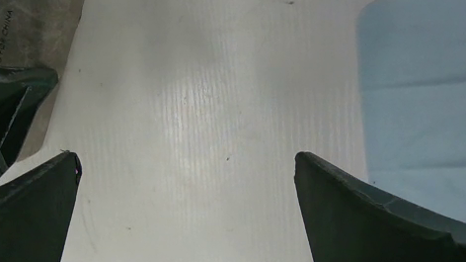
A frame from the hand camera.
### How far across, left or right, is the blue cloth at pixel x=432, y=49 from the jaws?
right by 5.3 inches

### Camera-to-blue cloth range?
8.3 inches

